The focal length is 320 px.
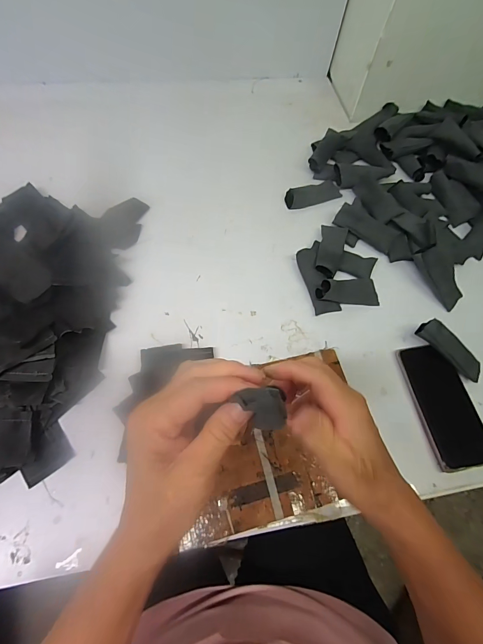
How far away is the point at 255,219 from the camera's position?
56.1 centimetres

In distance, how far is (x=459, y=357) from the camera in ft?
1.468

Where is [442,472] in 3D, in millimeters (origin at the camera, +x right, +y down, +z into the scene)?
(249, 186, 398)

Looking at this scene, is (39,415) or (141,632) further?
(39,415)

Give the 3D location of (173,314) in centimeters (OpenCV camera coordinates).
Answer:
(-9.9, -1.1, 47.1)

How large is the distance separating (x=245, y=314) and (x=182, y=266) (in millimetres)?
128

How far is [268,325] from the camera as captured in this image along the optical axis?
0.473 m

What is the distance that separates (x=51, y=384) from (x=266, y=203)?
43.9cm

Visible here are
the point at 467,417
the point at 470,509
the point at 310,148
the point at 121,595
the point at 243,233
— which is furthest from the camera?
the point at 470,509

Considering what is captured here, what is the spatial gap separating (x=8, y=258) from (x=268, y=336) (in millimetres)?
363

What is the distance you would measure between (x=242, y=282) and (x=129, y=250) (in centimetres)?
18.4

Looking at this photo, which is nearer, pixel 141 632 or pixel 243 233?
pixel 141 632

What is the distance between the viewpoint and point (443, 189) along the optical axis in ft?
1.919

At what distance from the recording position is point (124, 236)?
0.513 m

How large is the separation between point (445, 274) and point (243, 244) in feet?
1.042

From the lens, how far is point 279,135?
64.1 centimetres

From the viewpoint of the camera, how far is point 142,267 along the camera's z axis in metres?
0.497

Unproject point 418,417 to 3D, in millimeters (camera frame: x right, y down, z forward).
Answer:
(234, 126, 426)

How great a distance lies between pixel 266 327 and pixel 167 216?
259mm

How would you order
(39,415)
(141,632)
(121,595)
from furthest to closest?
(39,415) > (141,632) > (121,595)

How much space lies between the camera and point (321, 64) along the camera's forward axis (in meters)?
0.746

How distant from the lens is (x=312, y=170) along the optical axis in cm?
60.7
